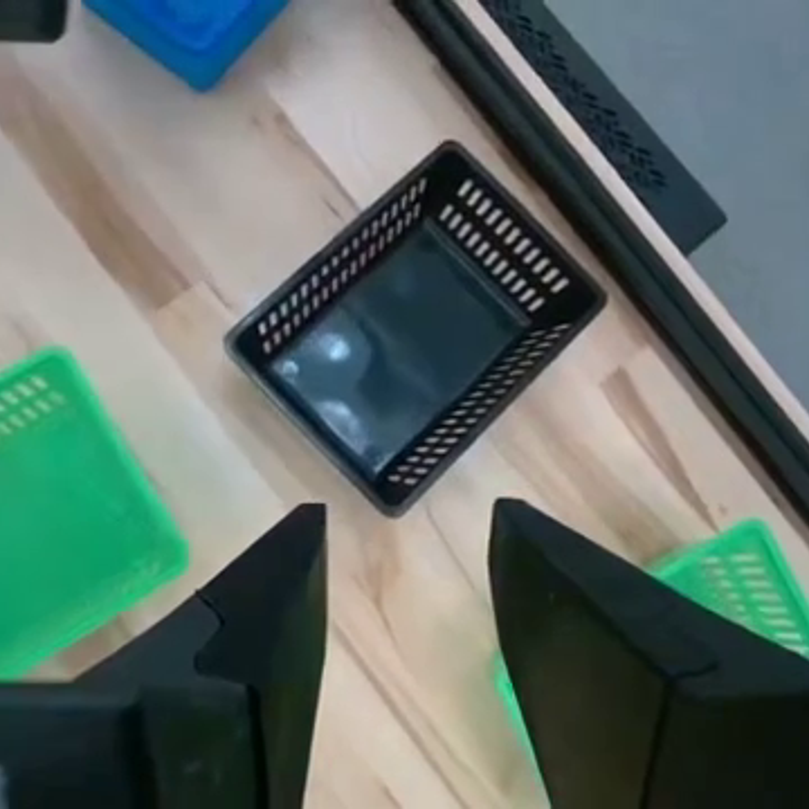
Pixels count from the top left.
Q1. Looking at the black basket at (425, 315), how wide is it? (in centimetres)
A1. 15.7 centimetres

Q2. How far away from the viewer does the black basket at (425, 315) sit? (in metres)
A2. 0.407 metres

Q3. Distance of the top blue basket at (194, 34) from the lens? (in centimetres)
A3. 38.1 centimetres

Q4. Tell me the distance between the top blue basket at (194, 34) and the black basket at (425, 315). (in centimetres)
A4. 19.2 centimetres

